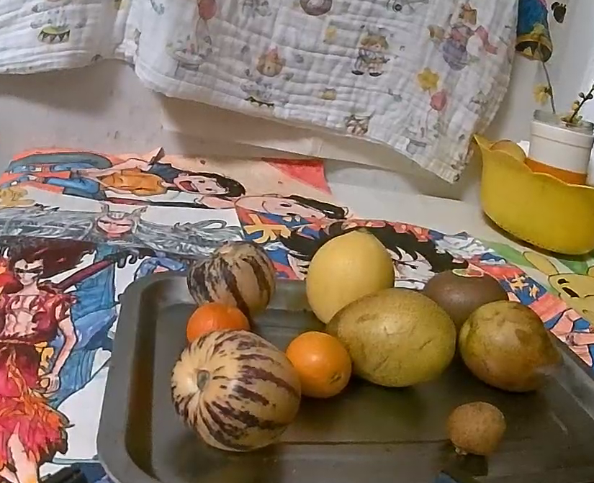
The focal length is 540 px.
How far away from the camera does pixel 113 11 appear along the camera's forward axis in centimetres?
53.5

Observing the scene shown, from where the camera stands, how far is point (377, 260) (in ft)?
1.066

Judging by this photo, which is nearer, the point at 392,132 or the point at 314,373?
the point at 314,373

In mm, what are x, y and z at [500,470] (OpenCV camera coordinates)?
(106, 112, 239)

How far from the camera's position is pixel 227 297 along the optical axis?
30.4cm

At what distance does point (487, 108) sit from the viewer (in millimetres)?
664

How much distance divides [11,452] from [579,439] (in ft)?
1.009

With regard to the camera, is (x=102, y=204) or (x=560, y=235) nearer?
(x=102, y=204)

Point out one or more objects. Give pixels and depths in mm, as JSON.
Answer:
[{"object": "metal tray", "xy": [140, 456], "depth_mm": 198}]

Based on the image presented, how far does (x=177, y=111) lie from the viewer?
58.9cm

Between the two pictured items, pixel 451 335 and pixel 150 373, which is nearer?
pixel 150 373

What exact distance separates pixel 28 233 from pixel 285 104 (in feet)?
1.122

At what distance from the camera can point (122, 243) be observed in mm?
393

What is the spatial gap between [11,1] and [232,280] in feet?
1.469

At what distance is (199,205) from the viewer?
521mm

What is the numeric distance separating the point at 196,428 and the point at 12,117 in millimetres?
518

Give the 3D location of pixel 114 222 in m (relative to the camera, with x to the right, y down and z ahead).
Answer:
(-0.153, -0.020, 0.433)

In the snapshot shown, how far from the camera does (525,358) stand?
28.3 cm
